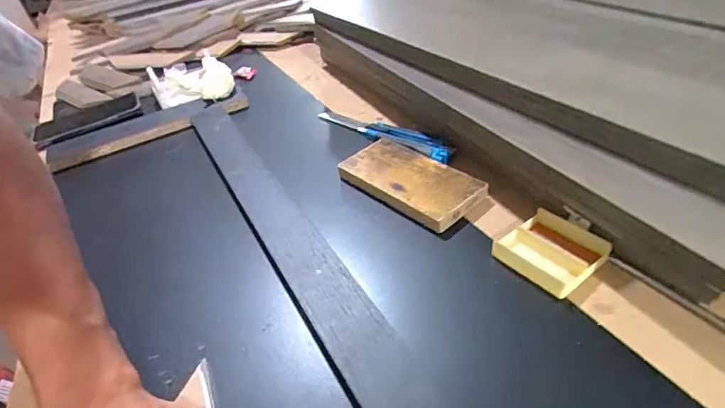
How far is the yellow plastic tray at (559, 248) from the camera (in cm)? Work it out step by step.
Edges: (492, 254), (611, 245)
Actual size ≈ 10.4 cm
Size in the image = √((611 − 492)² + (254 − 245)²) = 119 px
Focal length ≈ 440 px
Distance from the camera = focal length × actual size ÷ size in the image = 440 × 10.4 ÷ 119 = 38.5 cm
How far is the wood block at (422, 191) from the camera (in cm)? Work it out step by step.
Edges: (353, 154), (469, 211)
Actual size ≈ 14.1 cm
Size in the image = √((469 − 353)² + (211 − 154)²) = 129 px
Distance from the camera = focal length × actual size ÷ size in the image = 440 × 14.1 ÷ 129 = 48.1 cm
